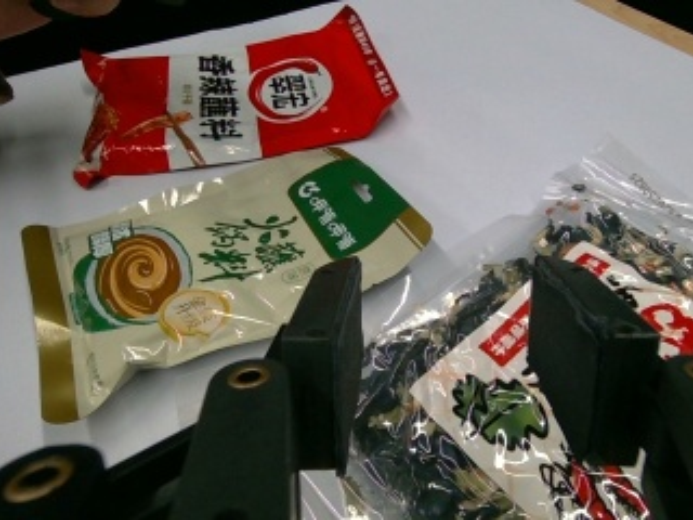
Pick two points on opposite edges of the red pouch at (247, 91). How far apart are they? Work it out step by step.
Actual size ≈ 20.3 cm
Opposite edges: (93, 119), (383, 68)
Size in the image = √((383 - 93)² + (119 - 68)²) = 294 px
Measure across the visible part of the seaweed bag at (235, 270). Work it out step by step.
Actual size ≈ 18.8 cm
Opposite edges: (38, 326), (422, 219)
Size in the image = √((422 - 38)² + (326 - 219)²) = 399 px
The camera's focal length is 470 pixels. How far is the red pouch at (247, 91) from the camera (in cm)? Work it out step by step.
Distance = focal length · actual size / size in the image = 470 · 20.3 / 294 = 32.5 cm
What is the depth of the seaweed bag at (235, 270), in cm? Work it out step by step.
Distance = focal length · actual size / size in the image = 470 · 18.8 / 399 = 22.1 cm
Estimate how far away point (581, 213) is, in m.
0.248
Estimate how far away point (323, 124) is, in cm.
32.6
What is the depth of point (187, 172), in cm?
30.1
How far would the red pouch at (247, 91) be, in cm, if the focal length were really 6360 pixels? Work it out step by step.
Distance = focal length · actual size / size in the image = 6360 · 20.3 / 294 = 439.1 cm
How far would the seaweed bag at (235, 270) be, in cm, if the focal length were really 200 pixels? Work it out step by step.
Distance = focal length · actual size / size in the image = 200 · 18.8 / 399 = 9.4 cm
